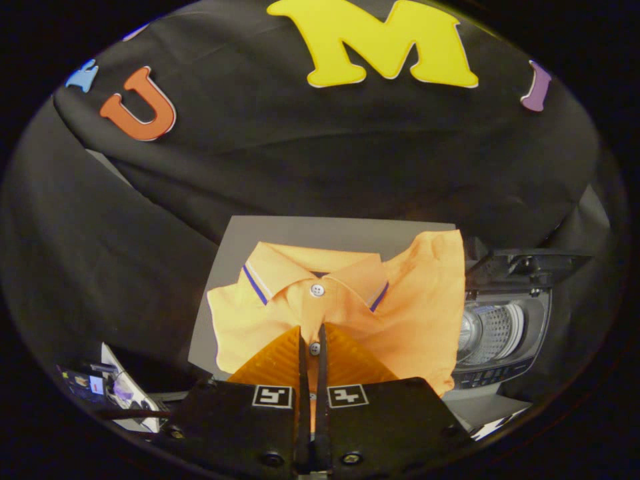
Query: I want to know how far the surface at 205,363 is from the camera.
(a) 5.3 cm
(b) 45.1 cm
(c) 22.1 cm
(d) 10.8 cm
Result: c
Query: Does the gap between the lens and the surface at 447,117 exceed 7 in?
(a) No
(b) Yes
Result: b
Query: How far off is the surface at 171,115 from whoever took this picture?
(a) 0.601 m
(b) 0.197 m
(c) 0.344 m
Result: c
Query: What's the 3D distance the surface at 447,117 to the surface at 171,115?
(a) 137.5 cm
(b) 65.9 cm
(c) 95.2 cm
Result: b
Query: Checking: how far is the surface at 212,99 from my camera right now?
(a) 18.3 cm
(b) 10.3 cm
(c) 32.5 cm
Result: c
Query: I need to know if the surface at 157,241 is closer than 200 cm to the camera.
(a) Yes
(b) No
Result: a
